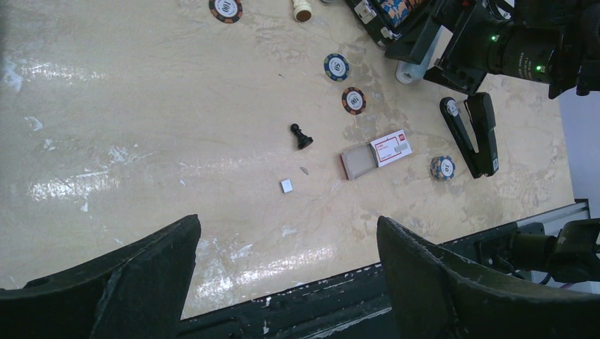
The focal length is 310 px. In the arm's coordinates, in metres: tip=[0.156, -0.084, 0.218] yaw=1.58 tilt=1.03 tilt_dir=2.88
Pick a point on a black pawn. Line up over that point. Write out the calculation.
Black pawn: pixel (305, 140)
Going straight down, the gripper lands at: (216, 215)
Offset right in the image ~ 0.100 m
Offset up in the image ~ 0.092 m
Image right, in the arm's axes = (cos(yaw), sin(yaw)) = (cos(1.58), sin(1.58)) = (-0.009, 1.000)
Image up, in the arm's axes = (-sin(yaw), cos(yaw)) = (-1.000, -0.009)
Move = offset right * image right + offset up * image up = 0.100 * (-0.009, 1.000) + 0.092 * (-1.000, -0.009) = (-0.093, 0.099) m
Goal = tip + move = (0.156, -0.084) + (-0.093, 0.099) = (0.063, 0.015) m
Length of the move = sqrt((-0.093)**2 + 0.099**2) = 0.136 m
Already lined up (within 0.02 m)? 0.136 >= 0.02, so no
